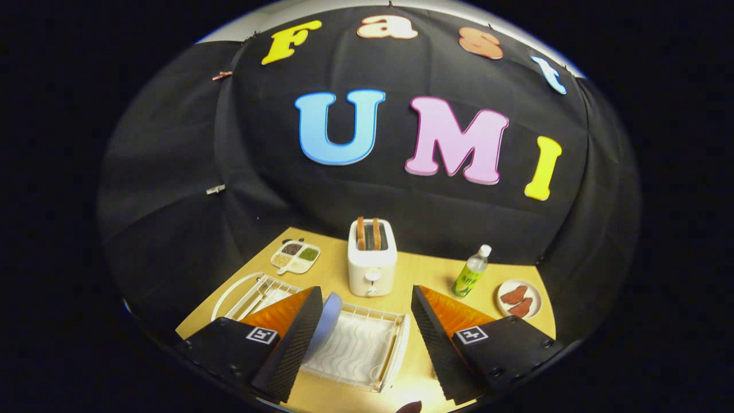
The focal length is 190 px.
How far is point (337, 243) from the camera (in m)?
0.698
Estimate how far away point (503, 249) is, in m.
0.669
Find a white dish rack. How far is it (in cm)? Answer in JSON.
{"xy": [358, 349], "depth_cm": 31.5}
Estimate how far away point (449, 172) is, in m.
0.581
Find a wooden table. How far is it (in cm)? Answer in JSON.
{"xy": [424, 275], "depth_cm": 56.5}
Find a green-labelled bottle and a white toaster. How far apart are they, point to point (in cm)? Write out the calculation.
Green-labelled bottle: at (471, 272), depth ~ 41.3 cm
White toaster: at (372, 258), depth ~ 42.3 cm
Gap across the image ~ 26.0 cm
Depth gap = 42.3 - 41.3 = 1.0 cm
Straight-line distance = sqrt(gap across the image**2 + depth gap**2) = sqrt(26.0**2 + 1.0**2) = 26.0 cm
